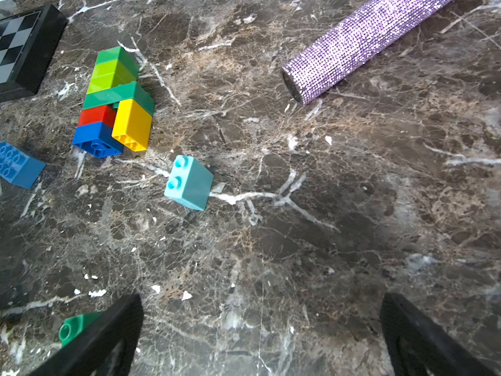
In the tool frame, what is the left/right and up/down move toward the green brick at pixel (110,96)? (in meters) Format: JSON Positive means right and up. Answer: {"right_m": -0.156, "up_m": 0.037}
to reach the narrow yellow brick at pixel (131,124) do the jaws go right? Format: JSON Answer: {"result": false}
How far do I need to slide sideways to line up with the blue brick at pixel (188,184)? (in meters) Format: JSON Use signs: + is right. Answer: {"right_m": -0.054}
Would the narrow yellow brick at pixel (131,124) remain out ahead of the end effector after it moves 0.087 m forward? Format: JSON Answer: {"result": true}
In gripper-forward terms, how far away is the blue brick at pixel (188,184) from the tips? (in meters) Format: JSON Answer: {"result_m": 0.096}
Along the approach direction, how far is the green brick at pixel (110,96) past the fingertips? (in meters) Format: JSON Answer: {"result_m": 0.191}
